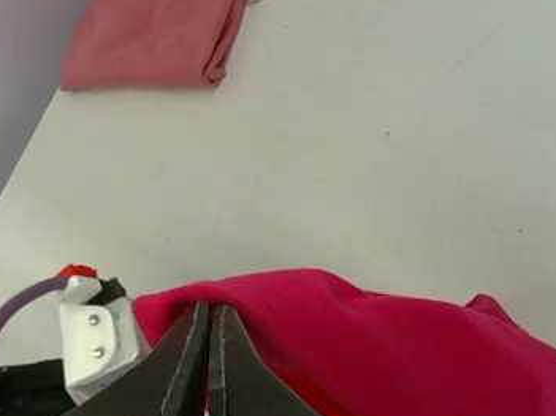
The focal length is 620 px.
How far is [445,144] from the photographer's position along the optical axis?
22.17 inches

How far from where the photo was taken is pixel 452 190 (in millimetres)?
544

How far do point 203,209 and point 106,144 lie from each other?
0.195 metres

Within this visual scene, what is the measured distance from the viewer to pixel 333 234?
1.914 ft

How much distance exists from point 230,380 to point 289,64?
62.0 cm

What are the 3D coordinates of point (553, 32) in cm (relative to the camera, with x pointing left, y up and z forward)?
(-23.5, 15.0, 55.4)

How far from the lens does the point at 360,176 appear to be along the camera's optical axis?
0.592 m

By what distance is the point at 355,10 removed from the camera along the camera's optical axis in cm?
66.7

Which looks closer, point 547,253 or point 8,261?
point 547,253

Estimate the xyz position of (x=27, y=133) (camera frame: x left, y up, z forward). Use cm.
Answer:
(37.0, 11.0, 90.0)

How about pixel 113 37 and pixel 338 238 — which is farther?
pixel 113 37

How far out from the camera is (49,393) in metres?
0.360

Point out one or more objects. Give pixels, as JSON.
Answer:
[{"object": "red cloth", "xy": [444, 364]}]

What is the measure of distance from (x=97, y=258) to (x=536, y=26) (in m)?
0.513

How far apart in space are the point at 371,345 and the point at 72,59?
0.762 meters

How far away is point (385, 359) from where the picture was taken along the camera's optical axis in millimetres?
184

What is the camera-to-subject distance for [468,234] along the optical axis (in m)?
0.524
